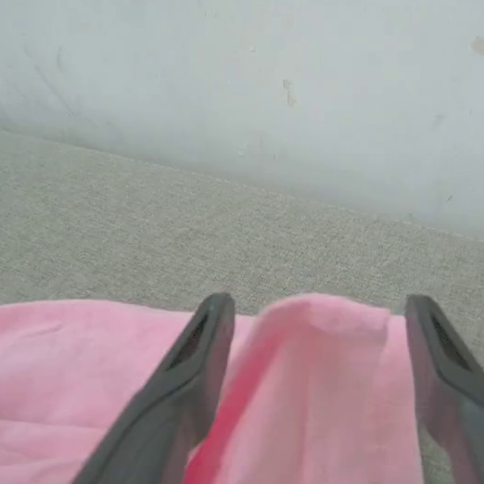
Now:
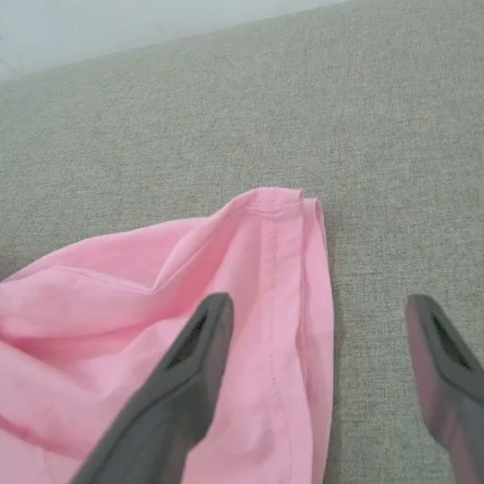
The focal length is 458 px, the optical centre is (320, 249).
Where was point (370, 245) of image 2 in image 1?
out of view
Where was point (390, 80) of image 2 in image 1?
out of view
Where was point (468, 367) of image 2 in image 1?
on the gripper
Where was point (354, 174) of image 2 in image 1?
out of view
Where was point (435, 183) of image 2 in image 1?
out of view
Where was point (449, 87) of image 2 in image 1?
out of view
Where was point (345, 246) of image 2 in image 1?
out of view
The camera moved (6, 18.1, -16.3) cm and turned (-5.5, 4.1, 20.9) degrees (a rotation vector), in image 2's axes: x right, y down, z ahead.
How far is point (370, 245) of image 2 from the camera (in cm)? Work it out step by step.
Same point in image 1: out of view, so can't triangulate
Estimated depth ≈ 21.5 cm
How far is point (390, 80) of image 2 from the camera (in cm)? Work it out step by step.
Same point in image 1: out of view, so can't triangulate
Estimated depth ≈ 28.1 cm
